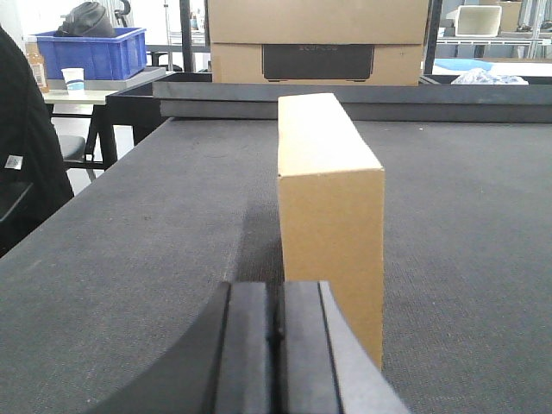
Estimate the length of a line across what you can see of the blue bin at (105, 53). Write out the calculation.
True size ≈ 43.6 cm
Edges: (43, 56), (146, 52)
Size in pixels = sqrt((146 - 43)^2 + (56 - 52)^2) = 103 px
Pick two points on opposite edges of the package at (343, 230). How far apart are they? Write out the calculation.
True size ≈ 5.4 cm
Edges: (281, 230), (382, 230)
Size in pixels = 382 - 281 = 101 px
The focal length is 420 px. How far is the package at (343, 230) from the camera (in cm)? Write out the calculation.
Depth = focal length * true size / size in pixels = 420 * 5.4 / 101 = 22.5 cm
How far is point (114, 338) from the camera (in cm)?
32.4
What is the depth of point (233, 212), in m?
0.530
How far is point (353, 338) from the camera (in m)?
0.090
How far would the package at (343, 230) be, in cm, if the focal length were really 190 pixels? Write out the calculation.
Depth = focal length * true size / size in pixels = 190 * 5.4 / 101 = 10.2 cm
